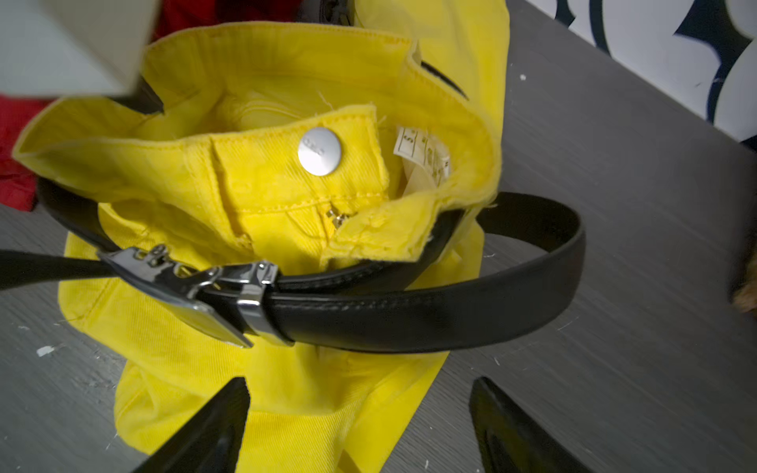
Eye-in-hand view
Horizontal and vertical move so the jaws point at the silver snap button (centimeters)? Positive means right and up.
-2.1, 6.8

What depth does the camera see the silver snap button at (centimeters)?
11.5

